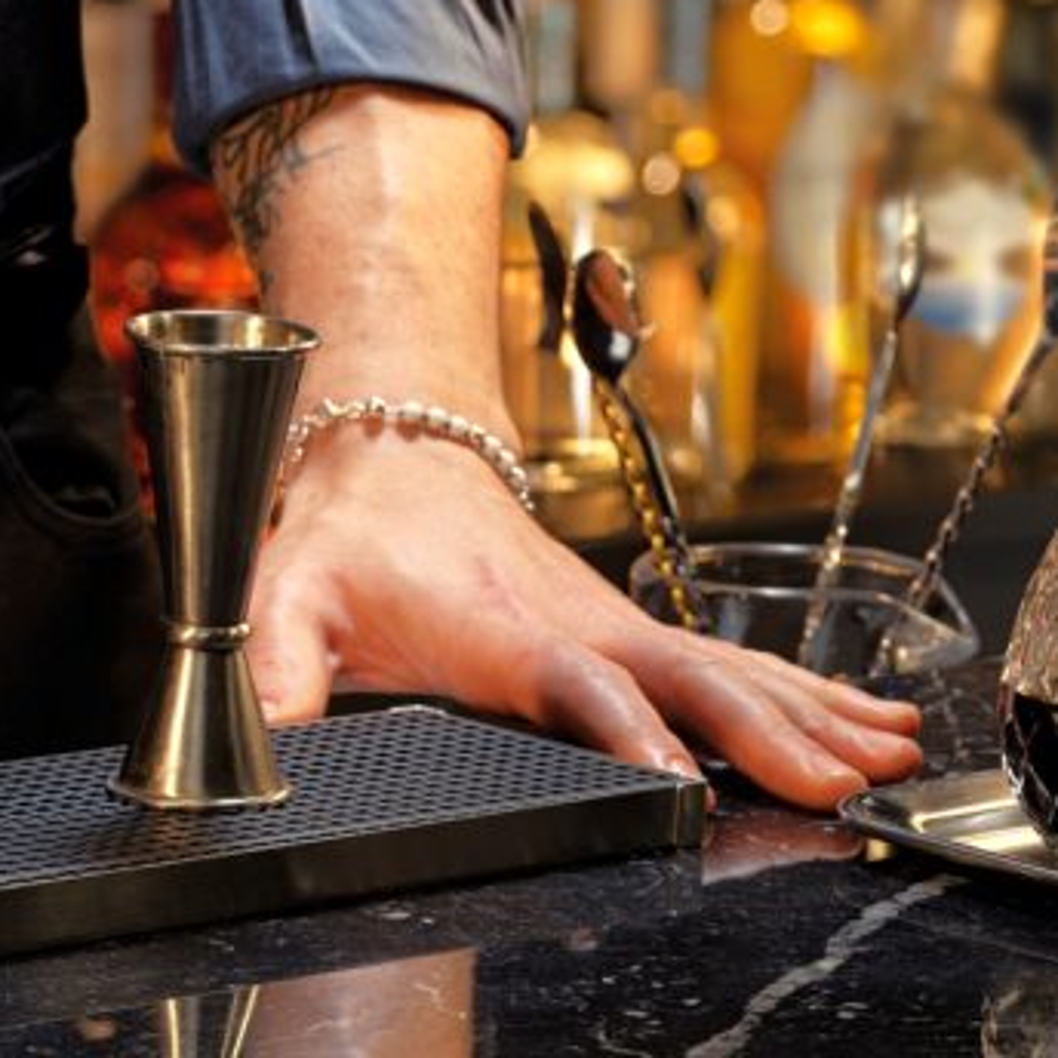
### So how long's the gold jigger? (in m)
0.11

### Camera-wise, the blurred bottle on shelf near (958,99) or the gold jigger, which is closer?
gold jigger

